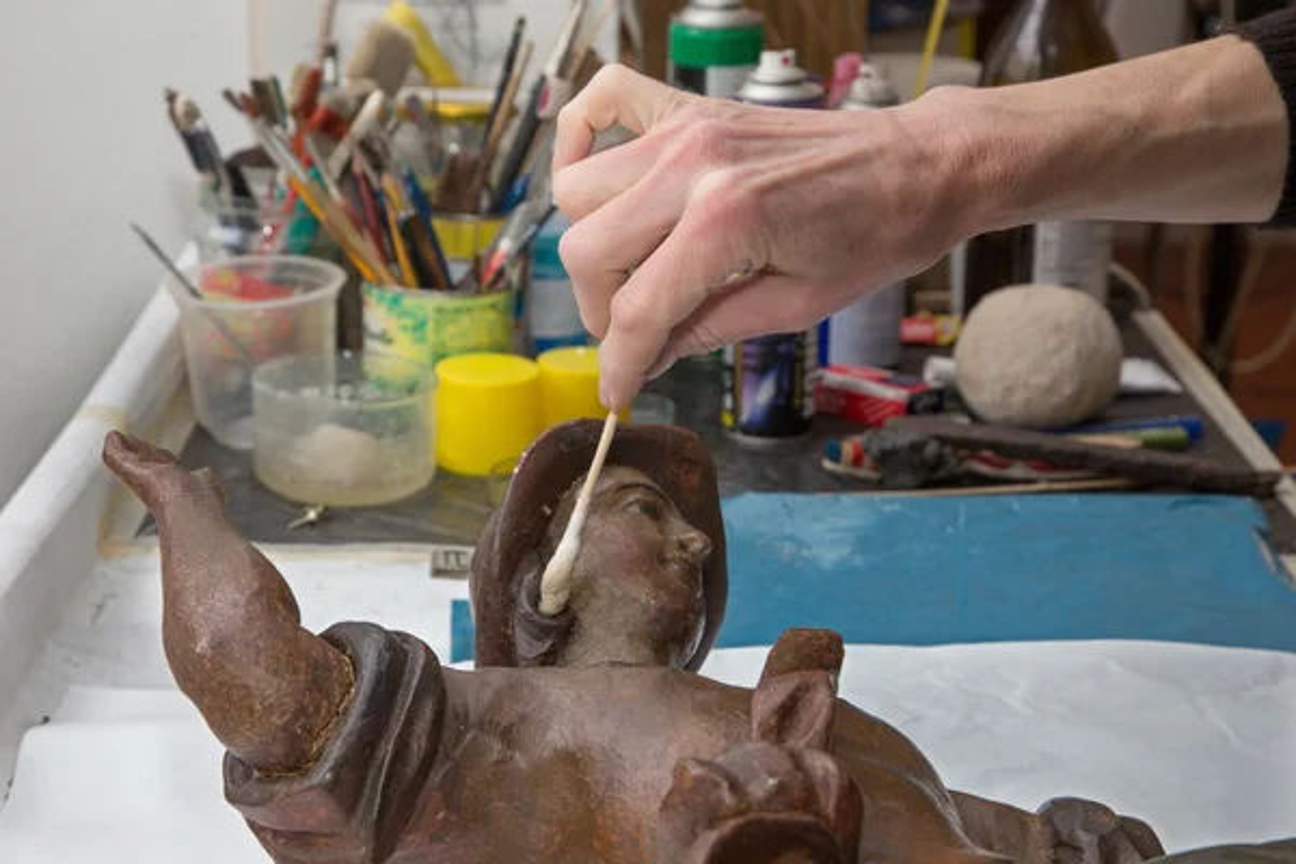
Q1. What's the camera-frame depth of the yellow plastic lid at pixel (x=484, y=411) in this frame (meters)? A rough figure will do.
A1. 1.6m.

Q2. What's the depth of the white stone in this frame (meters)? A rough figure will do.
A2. 1.6m.

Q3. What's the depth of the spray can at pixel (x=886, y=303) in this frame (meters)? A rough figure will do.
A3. 1.7m.

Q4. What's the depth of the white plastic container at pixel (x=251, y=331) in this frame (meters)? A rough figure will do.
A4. 1.6m.

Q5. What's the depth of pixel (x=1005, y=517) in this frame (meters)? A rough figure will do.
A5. 1.5m.

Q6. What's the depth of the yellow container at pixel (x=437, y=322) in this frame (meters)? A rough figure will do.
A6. 1.6m.

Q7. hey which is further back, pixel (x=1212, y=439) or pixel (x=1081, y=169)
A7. Pixel (x=1212, y=439).

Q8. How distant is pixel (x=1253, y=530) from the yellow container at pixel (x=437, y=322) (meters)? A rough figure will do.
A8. 0.5m.

